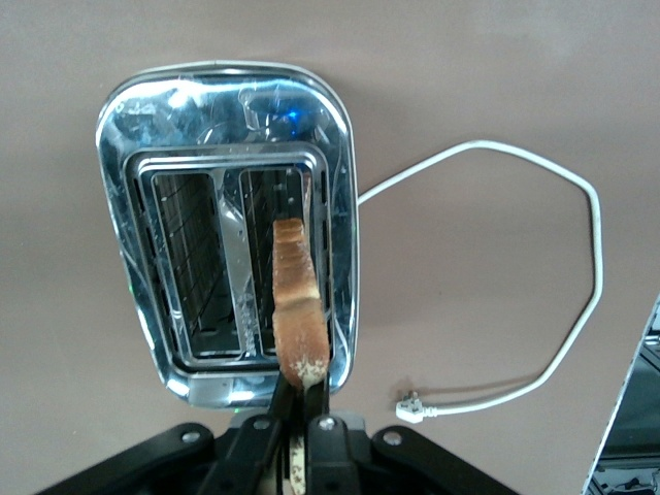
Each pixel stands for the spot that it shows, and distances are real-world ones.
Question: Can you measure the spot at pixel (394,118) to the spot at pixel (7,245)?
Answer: 0.442 meters.

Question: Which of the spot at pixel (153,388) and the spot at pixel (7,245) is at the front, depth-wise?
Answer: The spot at pixel (7,245).

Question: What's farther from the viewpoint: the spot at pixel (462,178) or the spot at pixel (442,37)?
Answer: The spot at pixel (462,178).

